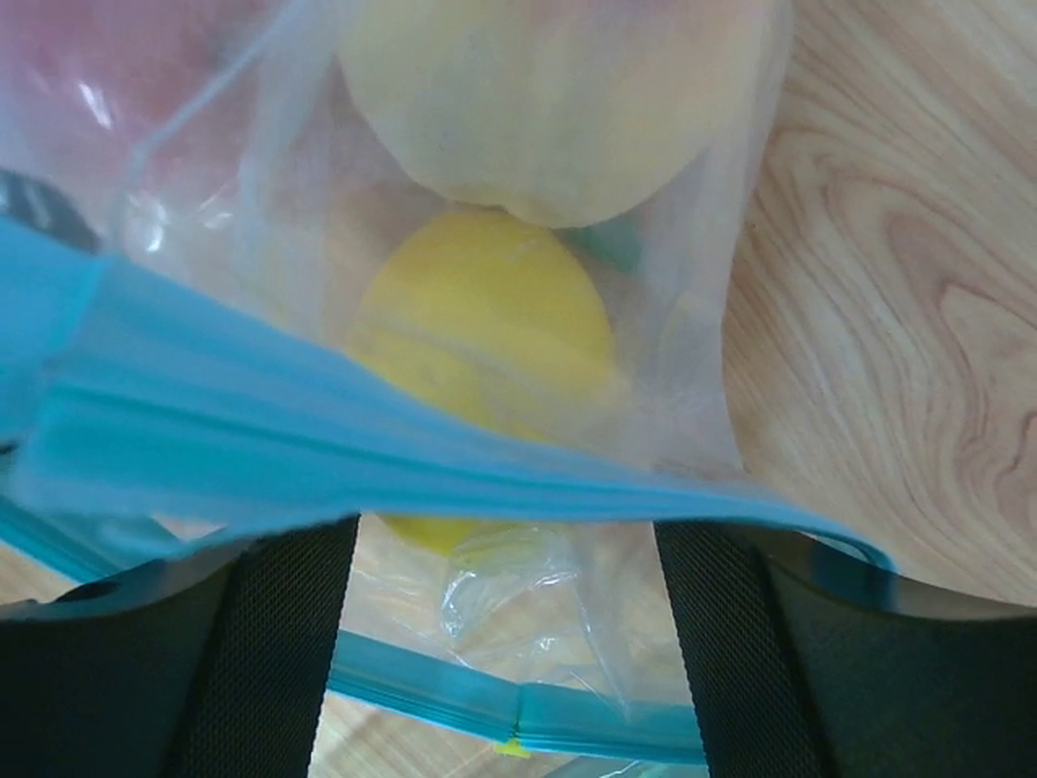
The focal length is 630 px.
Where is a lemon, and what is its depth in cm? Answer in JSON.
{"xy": [483, 320], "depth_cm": 17.7}
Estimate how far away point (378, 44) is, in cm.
16.6
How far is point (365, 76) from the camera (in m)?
0.17
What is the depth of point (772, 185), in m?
0.15
